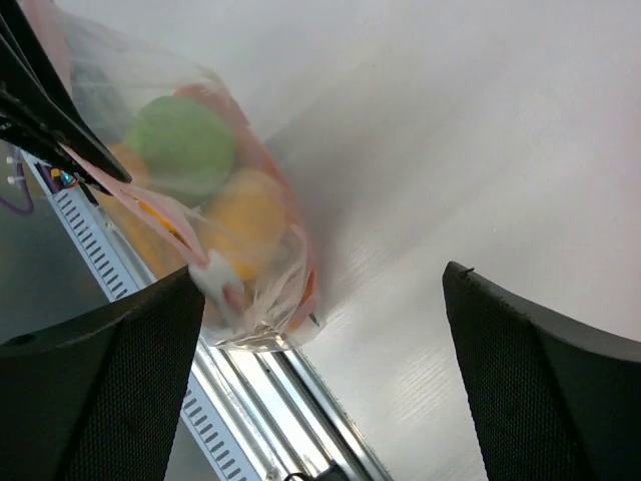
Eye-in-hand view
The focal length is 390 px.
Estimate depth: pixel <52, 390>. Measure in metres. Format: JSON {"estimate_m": 0.067}
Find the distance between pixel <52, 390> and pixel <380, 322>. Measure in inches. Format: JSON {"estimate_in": 15.0}
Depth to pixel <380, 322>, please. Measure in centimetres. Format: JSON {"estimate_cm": 42.7}
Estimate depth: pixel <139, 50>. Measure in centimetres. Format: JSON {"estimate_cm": 52.7}
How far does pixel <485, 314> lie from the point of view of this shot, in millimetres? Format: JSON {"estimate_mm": 113}
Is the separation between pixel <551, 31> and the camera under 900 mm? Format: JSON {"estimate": true}
